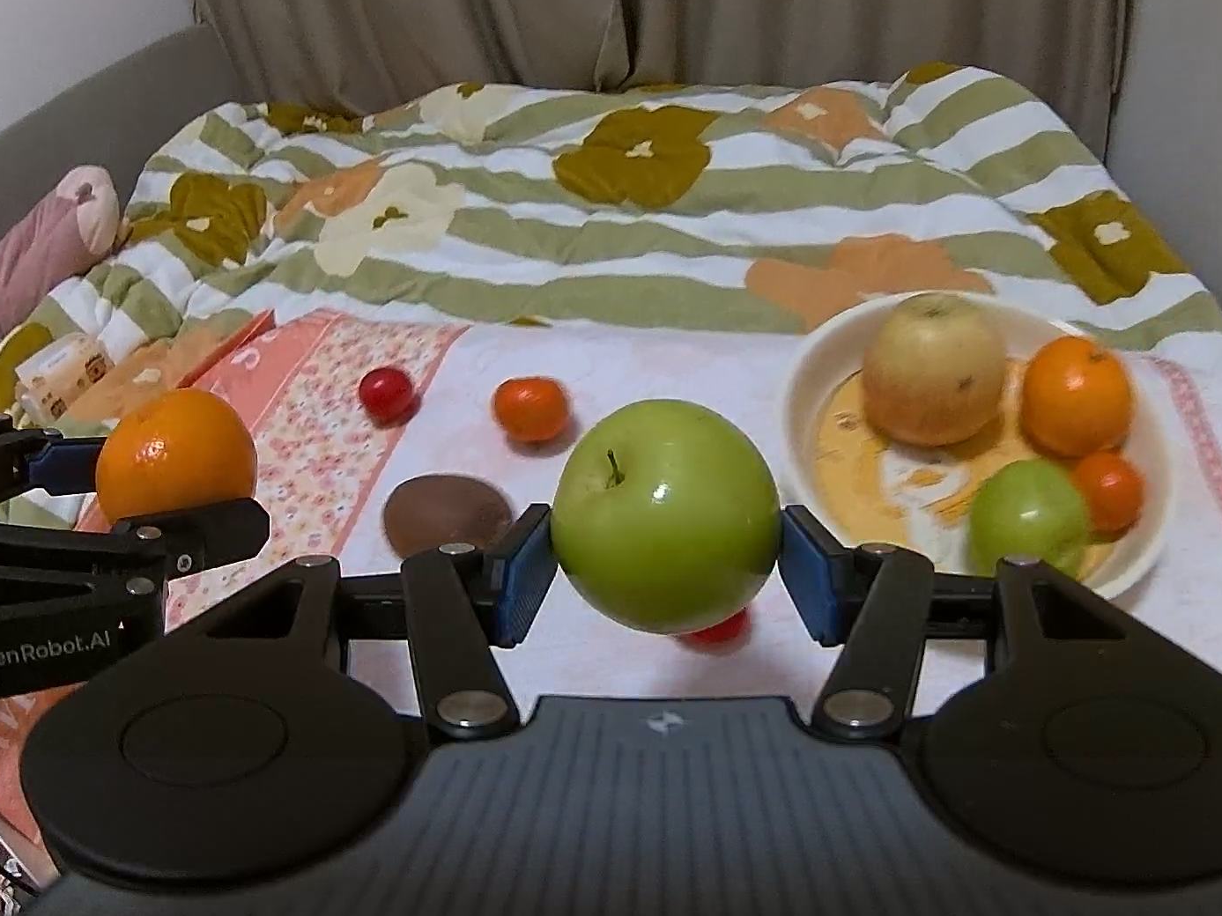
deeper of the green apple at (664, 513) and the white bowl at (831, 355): the white bowl
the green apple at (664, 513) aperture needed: 45 millimetres
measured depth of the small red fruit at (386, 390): 343 millimetres
